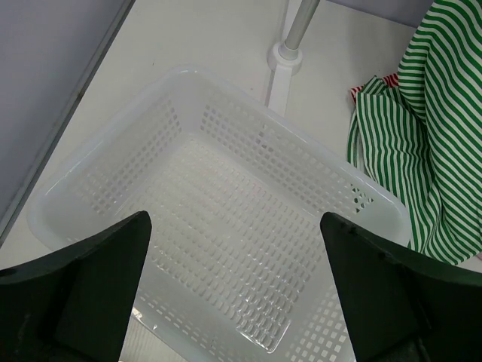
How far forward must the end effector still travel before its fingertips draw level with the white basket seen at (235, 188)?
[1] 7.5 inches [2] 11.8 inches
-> [1]
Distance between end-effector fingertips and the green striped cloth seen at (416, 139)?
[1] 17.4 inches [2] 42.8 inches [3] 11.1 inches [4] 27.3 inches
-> [1]
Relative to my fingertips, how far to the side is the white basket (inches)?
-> 0.4 inches to the left
